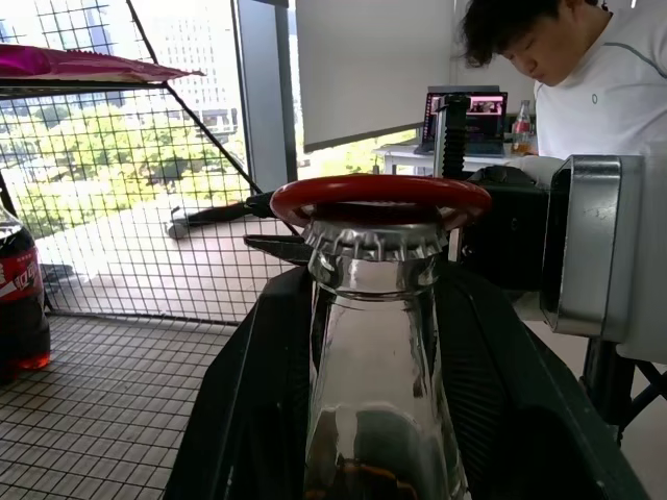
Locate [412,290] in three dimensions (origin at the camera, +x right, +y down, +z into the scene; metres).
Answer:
(0.015, 0.007, 0.078)

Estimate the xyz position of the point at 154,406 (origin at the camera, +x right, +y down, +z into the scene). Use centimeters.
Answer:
(-11.6, 10.0, 26.7)

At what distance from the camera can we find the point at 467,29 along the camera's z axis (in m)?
0.86

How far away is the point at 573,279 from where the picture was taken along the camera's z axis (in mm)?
108

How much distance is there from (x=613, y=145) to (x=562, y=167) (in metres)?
0.94

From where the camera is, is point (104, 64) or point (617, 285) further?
point (104, 64)

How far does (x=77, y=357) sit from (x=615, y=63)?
104.7cm

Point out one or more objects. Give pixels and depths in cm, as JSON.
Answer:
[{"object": "person", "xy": [584, 73], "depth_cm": 88.3}, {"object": "silver-edged crown cap", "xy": [375, 241], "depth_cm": 7.4}]

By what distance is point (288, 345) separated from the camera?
7.5cm

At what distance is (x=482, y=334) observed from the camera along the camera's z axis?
0.07m

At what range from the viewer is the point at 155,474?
0.22 metres

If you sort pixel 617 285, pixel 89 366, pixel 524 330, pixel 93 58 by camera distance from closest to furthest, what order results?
pixel 524 330, pixel 617 285, pixel 93 58, pixel 89 366

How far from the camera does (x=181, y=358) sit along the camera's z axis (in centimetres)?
31.6

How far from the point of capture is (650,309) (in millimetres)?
99

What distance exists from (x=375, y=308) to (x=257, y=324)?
0.88 inches

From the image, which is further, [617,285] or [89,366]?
[89,366]

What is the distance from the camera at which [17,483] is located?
21.7cm

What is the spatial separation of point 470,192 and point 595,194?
5.1cm
